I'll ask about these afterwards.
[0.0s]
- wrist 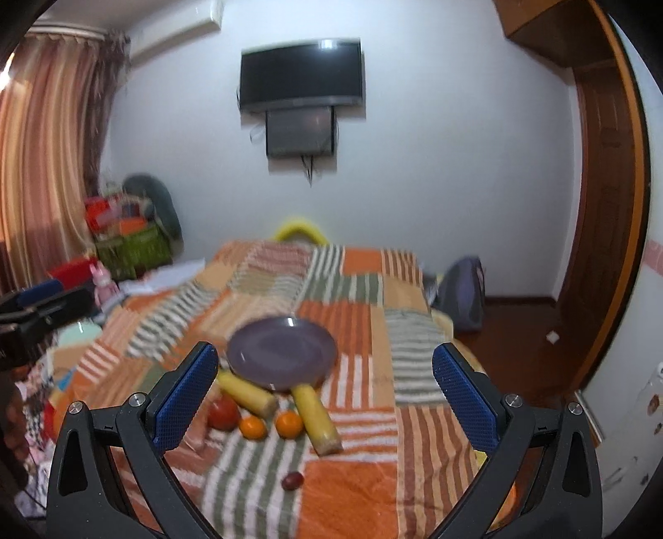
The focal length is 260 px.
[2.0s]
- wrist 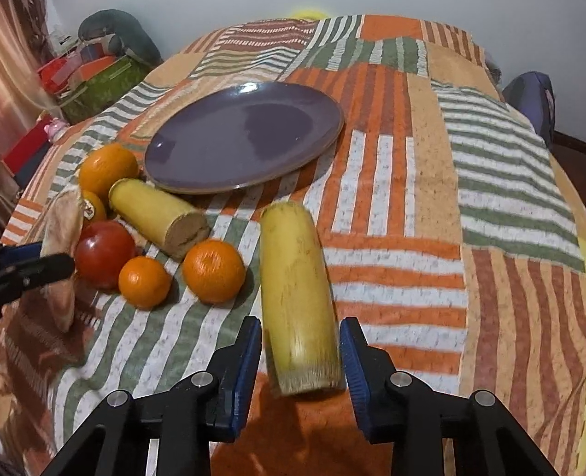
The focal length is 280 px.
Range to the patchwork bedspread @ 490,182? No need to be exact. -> The distance between the lens and the patchwork bedspread @ 490,182 is 0.19 m.
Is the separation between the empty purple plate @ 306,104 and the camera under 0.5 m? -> Yes
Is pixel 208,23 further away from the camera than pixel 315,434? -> Yes
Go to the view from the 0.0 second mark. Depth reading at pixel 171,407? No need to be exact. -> From where the picture was taken, pixel 171,407 is about 0.07 m away.
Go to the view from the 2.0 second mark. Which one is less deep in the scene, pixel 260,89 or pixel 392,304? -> Comparing how far pixel 260,89 and pixel 392,304 are from the camera, the nearer is pixel 392,304.
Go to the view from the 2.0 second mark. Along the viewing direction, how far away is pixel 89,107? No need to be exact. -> Measured from the camera, pixel 89,107 is 1.15 m away.
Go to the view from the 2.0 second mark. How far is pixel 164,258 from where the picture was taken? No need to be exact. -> From the lens, pixel 164,258 is about 0.19 m away.
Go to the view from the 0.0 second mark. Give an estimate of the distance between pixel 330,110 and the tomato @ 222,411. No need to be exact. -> The estimated distance from the tomato @ 222,411 to pixel 330,110 is 1.44 m.
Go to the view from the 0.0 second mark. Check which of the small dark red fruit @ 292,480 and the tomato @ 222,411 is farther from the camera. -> Between the small dark red fruit @ 292,480 and the tomato @ 222,411, the one lying at greater depth is the tomato.
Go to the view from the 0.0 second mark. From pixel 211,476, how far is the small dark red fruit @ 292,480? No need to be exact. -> Pixel 211,476 and the small dark red fruit @ 292,480 sit about 0.09 m from each other.
